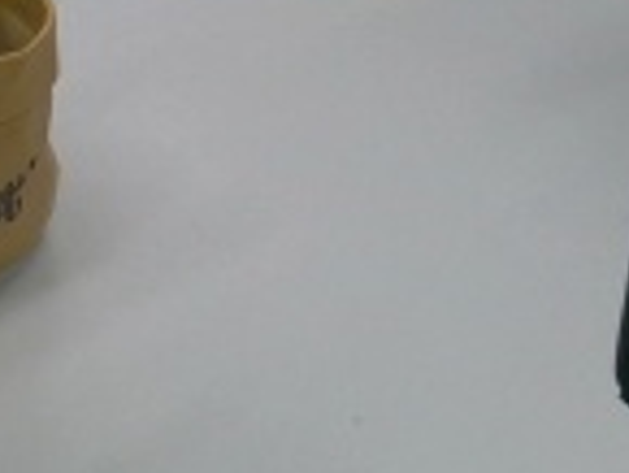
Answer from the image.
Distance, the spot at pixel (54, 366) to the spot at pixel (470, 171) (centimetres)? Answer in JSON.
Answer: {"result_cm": 17.9}
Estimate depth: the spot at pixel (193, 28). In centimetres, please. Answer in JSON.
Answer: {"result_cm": 40.1}
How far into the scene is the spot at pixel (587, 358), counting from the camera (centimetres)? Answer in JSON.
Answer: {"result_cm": 30.4}
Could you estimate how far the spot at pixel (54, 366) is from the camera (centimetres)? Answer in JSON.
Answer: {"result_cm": 25.3}
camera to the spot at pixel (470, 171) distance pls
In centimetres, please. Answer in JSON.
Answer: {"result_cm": 36.3}
